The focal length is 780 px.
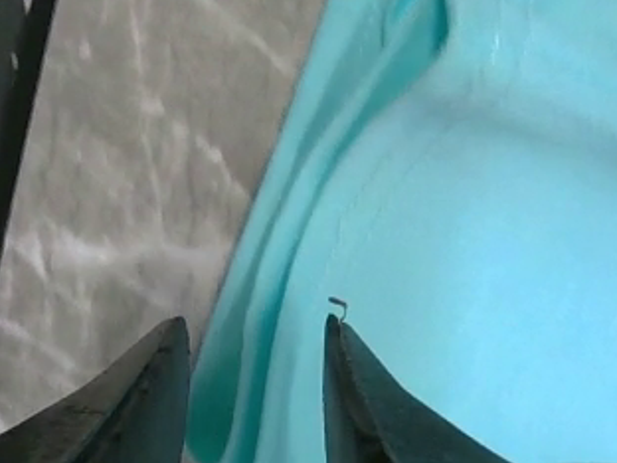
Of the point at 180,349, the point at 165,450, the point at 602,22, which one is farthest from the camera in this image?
the point at 602,22

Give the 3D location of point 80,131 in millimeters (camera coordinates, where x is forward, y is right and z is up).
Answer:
(164, -49, 21)

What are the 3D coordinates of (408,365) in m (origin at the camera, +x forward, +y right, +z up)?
(0.190, 0.024, -0.032)

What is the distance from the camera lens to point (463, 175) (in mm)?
174

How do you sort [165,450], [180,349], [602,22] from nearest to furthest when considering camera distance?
1. [165,450]
2. [180,349]
3. [602,22]

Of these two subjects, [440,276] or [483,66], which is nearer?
[483,66]

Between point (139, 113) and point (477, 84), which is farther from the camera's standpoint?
point (139, 113)

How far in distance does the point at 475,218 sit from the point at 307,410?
5.8 cm

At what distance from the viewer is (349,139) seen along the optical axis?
16.5 cm

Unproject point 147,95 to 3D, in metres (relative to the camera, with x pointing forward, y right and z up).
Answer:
(0.164, -0.034, 0.029)

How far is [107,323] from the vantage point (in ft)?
0.582

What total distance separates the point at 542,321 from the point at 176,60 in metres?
0.107

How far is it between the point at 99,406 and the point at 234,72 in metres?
0.087

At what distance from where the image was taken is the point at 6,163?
163 mm

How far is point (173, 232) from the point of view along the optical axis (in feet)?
0.568

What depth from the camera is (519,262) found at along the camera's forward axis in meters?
0.185

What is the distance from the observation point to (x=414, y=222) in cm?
17.7

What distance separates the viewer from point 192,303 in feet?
0.586

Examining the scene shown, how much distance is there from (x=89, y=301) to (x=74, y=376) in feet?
0.064

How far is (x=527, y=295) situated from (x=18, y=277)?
0.389ft

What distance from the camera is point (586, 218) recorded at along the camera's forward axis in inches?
7.25

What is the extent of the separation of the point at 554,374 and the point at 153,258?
0.104 m

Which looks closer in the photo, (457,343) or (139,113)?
(139,113)
